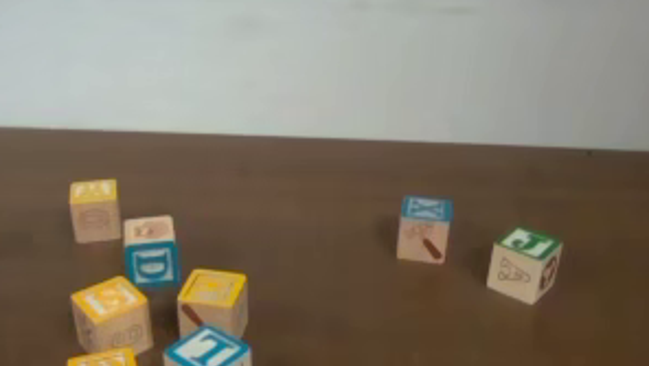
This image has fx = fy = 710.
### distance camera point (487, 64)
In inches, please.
Approximately 23.6in.

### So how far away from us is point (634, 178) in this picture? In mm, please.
580mm from the camera.

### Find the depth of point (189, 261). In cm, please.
About 44.9cm.

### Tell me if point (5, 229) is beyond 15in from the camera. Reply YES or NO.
YES

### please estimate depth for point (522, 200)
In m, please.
I'd estimate 0.539m.

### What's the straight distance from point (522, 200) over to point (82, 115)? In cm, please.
It's about 38.3cm.

